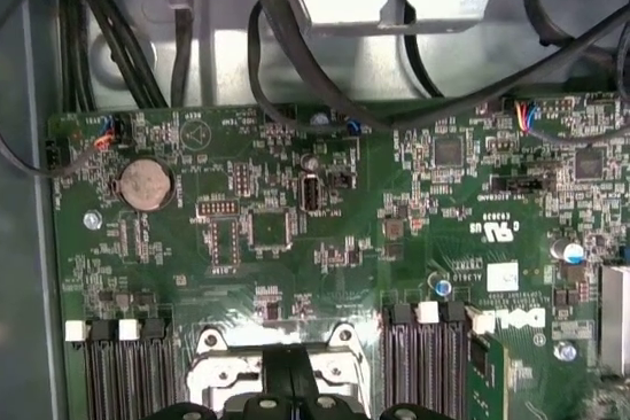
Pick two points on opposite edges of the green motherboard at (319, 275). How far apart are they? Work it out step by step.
Real size ≈ 22.6 cm
Endpoints: (59, 275), (600, 275)
Apparent size = 600 - 59 = 541 px
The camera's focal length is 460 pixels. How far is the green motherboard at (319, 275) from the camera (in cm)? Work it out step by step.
Depth = focal length × real size / apparent size = 460 × 22.6 / 541 = 19.2 cm
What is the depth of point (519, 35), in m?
0.194
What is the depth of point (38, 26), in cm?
18.3
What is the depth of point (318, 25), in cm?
10.2
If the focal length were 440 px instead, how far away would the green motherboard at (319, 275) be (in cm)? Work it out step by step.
Depth = focal length × real size / apparent size = 440 × 22.6 / 541 = 18.4 cm
